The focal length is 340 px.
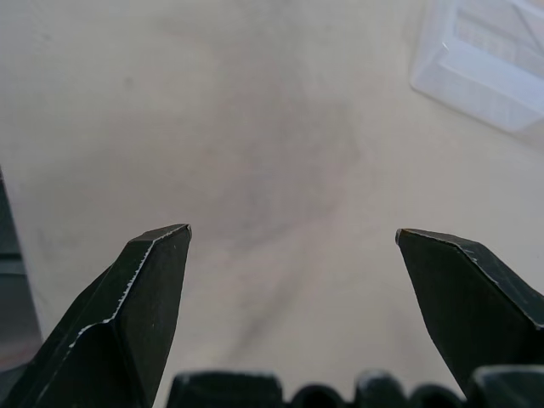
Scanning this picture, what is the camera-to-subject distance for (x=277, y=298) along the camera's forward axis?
0.532 feet

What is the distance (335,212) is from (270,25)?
13.2cm

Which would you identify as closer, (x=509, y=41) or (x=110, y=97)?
(x=110, y=97)

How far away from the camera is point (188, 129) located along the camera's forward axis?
181 millimetres

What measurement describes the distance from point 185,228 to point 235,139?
0.097 metres

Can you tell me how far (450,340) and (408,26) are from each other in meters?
0.250

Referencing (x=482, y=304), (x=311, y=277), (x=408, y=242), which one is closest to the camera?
(x=482, y=304)

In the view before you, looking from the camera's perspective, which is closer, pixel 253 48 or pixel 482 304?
pixel 482 304

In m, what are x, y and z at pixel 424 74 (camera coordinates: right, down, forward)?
(0.101, -0.085, 0.216)

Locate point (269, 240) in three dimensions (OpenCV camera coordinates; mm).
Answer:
(1, 19, 173)

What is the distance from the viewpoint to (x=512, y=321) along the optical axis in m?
0.060

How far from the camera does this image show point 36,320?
141 mm

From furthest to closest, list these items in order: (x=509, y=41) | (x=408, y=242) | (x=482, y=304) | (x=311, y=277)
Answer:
1. (x=509, y=41)
2. (x=311, y=277)
3. (x=408, y=242)
4. (x=482, y=304)

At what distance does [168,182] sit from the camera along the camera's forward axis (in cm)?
16.9

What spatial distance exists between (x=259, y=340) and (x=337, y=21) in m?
0.216

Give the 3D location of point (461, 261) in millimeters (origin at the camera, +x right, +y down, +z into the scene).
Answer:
(42, 12, 72)

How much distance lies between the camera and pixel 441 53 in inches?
7.77

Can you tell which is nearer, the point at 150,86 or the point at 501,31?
the point at 150,86

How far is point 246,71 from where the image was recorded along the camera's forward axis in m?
0.203

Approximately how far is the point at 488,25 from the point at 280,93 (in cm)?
19.3

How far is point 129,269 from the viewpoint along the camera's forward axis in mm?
67

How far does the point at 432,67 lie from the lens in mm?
208

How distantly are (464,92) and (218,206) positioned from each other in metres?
0.178
